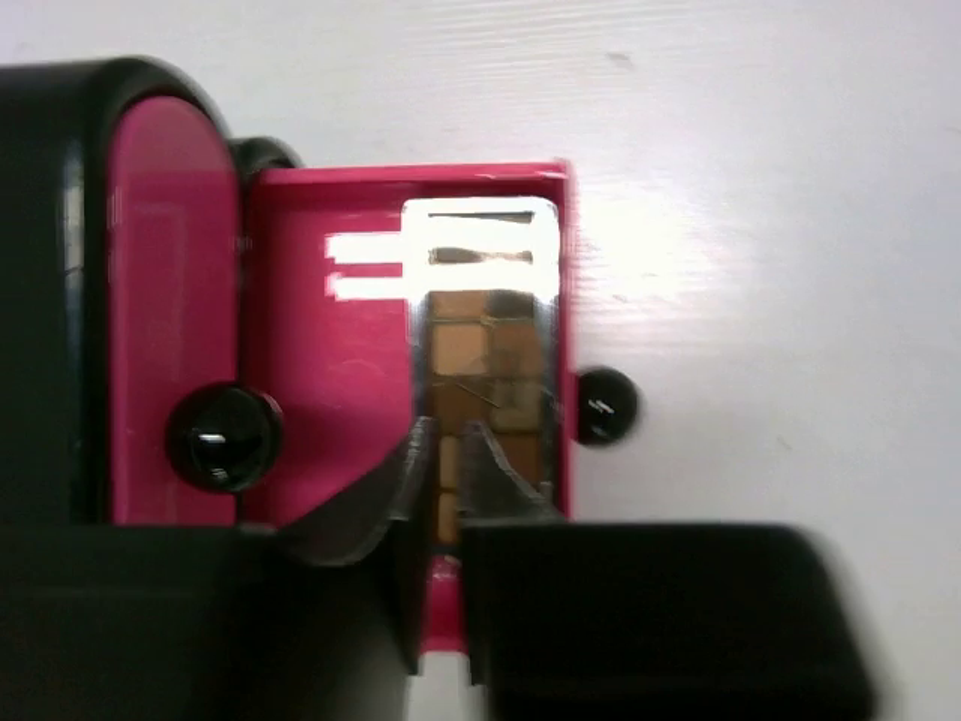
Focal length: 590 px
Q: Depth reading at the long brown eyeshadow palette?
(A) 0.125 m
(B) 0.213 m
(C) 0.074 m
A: (B) 0.213 m
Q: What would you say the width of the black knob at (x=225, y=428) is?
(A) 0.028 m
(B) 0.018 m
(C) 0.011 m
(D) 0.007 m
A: (A) 0.028 m
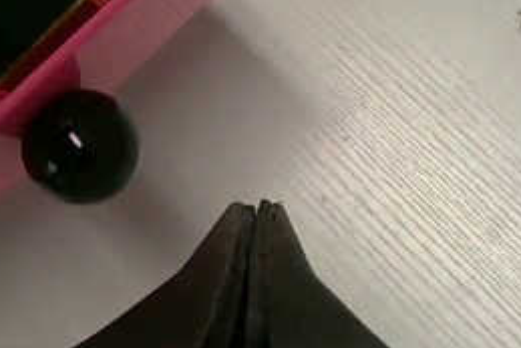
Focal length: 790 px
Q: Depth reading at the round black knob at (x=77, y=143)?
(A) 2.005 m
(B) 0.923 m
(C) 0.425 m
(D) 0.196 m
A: (D) 0.196 m
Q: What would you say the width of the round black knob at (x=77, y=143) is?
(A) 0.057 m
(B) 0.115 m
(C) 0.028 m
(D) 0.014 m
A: (C) 0.028 m
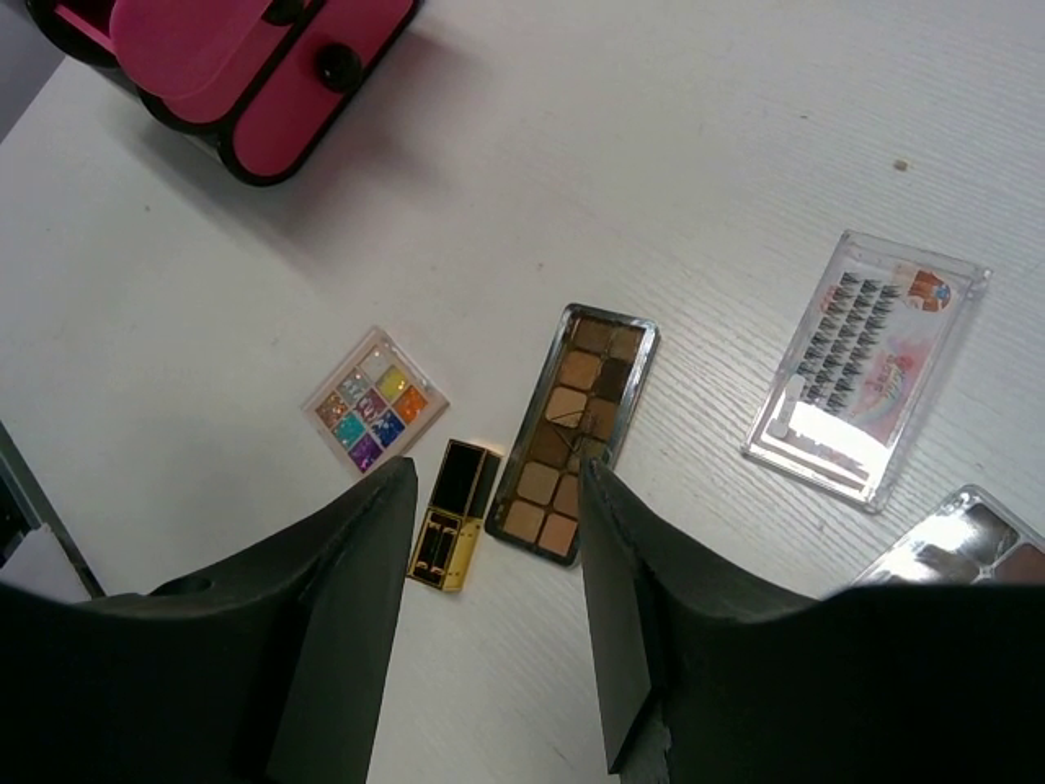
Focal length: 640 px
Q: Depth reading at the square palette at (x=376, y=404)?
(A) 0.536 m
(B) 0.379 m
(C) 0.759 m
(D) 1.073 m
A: (B) 0.379 m
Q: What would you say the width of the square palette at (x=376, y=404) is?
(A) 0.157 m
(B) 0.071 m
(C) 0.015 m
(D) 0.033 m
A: (B) 0.071 m
